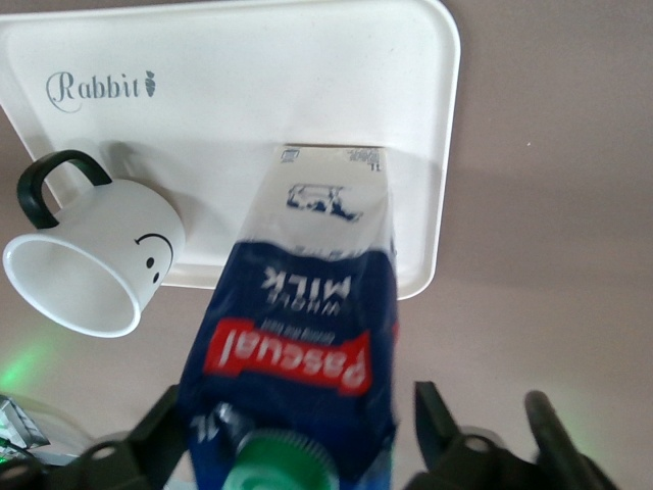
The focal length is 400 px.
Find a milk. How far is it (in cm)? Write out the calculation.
Position in the image: (306, 306)
Edge pixels: (204, 317), (397, 317)
Span in pixels = 397 - 204 = 193 px
Physical span ~ 7.4 cm
Distance from the camera = focal length * physical span / span in pixels = 400 * 7.4 / 193 = 15.3 cm
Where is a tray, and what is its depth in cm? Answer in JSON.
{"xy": [255, 92], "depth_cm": 25.3}
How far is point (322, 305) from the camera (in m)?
0.150
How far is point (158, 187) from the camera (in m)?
0.311
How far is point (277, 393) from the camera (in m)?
0.124
